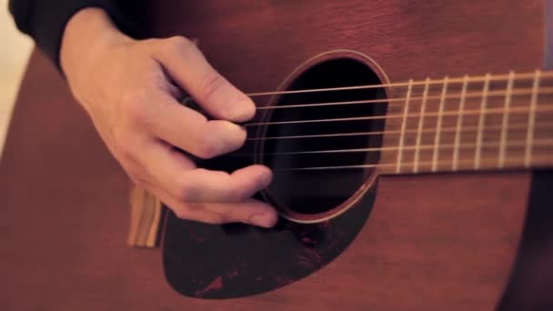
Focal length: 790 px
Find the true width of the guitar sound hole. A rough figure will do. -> ~112 mm.
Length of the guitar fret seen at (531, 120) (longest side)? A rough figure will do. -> ~48 mm.
